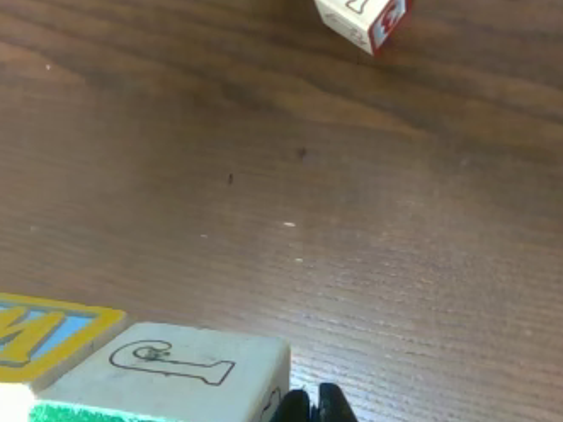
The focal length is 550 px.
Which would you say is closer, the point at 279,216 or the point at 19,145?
the point at 279,216

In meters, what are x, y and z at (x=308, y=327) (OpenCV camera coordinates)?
(0.013, 0.055, 0.257)

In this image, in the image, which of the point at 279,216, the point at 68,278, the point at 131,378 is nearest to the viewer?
the point at 131,378

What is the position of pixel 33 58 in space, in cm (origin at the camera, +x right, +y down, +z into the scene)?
(-13.8, -8.5, 31.5)

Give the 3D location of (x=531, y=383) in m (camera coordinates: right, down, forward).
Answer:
(0.107, 0.074, 0.229)

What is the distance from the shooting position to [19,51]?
0.32m

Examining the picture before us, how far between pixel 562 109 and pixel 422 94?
61 mm

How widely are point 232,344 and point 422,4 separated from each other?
0.722 feet

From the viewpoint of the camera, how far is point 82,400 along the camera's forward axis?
0.234ft

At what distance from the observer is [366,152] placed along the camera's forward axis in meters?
0.26

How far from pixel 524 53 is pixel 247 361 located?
0.716 ft

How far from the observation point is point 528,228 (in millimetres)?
237

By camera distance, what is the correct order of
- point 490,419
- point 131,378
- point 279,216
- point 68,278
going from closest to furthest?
point 131,378
point 490,419
point 279,216
point 68,278

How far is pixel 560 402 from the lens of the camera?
0.739 ft

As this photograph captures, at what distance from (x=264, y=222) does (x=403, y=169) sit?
0.07 metres

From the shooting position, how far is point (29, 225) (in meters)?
0.30

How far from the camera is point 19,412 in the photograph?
72 mm

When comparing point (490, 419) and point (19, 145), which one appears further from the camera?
point (19, 145)

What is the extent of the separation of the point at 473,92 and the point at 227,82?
11.9 cm

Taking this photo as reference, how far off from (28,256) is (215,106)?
5.17 inches

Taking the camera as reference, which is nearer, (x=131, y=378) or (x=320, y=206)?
(x=131, y=378)

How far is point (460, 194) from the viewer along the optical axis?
0.25 m

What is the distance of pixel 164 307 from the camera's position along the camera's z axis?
0.911 feet
